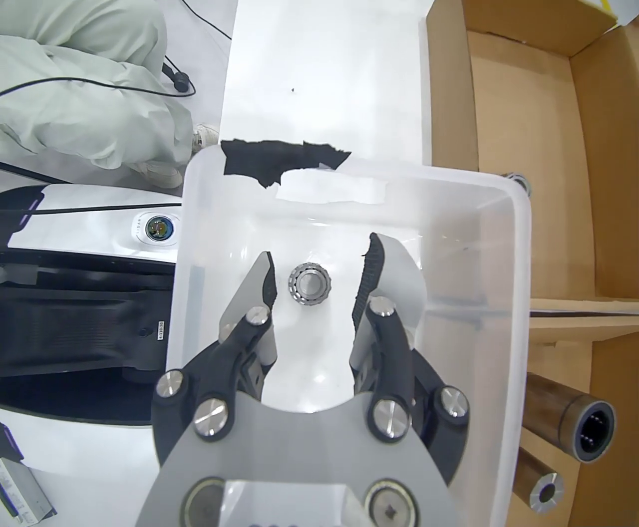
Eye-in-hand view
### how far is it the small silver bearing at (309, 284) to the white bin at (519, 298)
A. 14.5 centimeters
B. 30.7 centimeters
A

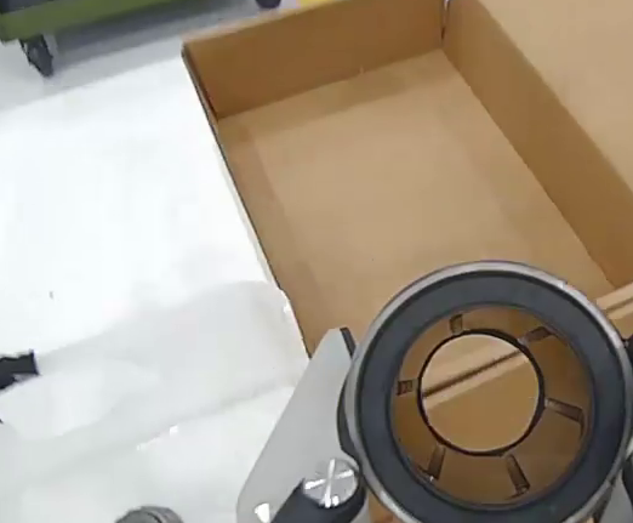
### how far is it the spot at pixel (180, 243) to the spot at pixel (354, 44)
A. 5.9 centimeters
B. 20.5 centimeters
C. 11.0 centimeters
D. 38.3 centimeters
B

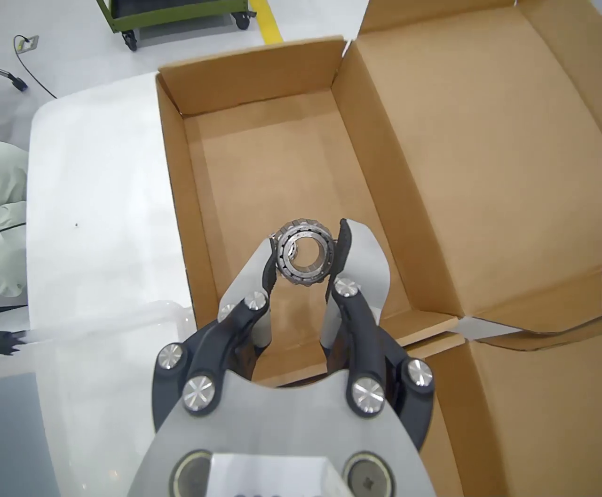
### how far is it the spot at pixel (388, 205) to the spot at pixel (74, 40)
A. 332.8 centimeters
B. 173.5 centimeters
B

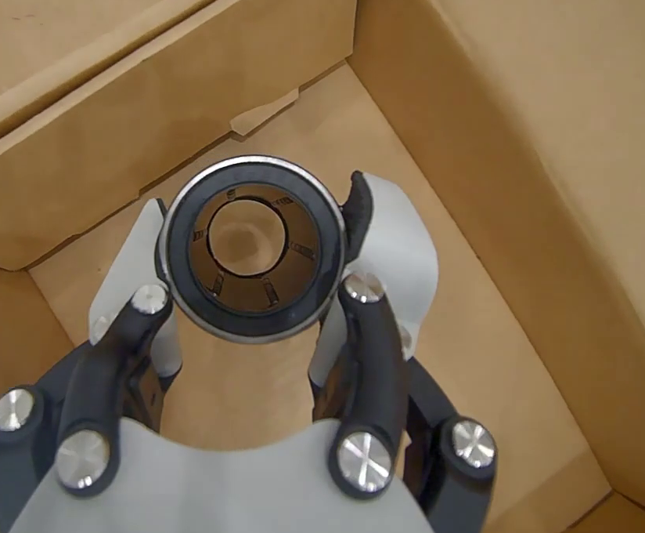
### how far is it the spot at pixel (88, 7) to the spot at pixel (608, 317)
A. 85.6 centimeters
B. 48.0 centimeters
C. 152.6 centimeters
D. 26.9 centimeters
D

